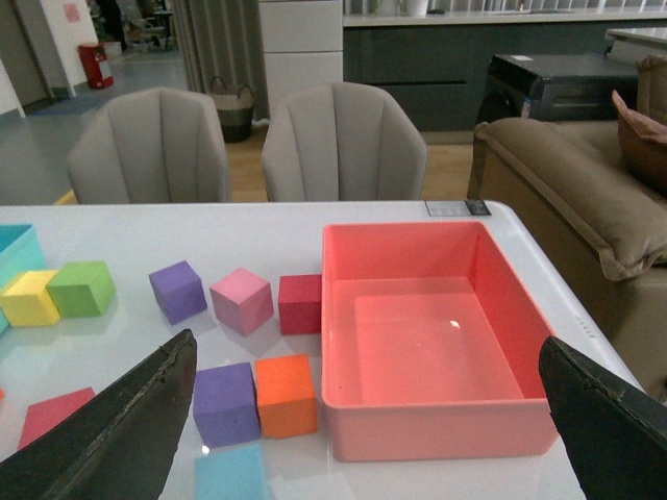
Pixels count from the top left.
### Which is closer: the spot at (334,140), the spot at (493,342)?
Of the spot at (334,140) and the spot at (493,342), the one in front from the camera's view is the spot at (493,342).

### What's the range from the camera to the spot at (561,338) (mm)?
From the viewpoint of this photo, the spot at (561,338) is 574 mm away.

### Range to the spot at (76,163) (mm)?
The spot at (76,163) sits 1134 mm from the camera.

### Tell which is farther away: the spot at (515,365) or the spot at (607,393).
In terms of distance to the camera, between the spot at (515,365) and the spot at (607,393) the larger belongs to the spot at (515,365).

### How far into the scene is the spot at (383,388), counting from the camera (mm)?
Measured from the camera, the spot at (383,388) is 504 mm away.

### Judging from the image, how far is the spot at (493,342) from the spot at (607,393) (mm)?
Taking depth into account, the spot at (493,342) and the spot at (607,393) are 523 mm apart.

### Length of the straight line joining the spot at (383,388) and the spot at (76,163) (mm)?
The spot at (383,388) and the spot at (76,163) are 1078 mm apart.

